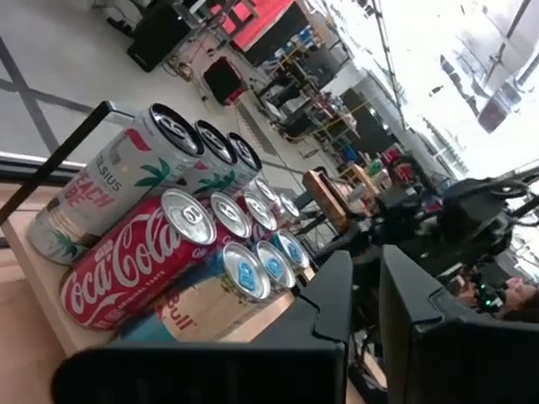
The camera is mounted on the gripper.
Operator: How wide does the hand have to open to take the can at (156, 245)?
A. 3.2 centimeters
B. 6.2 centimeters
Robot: B
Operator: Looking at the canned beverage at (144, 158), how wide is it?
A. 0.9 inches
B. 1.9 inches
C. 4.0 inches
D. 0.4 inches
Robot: B
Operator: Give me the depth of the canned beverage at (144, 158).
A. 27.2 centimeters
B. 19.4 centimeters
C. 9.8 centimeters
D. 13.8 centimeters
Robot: A
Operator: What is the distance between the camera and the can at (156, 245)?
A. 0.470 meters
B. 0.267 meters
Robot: B
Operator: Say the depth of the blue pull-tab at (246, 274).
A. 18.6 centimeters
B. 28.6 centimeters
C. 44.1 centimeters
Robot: B
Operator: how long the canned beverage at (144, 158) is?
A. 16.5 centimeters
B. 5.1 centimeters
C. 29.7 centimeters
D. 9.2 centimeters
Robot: A
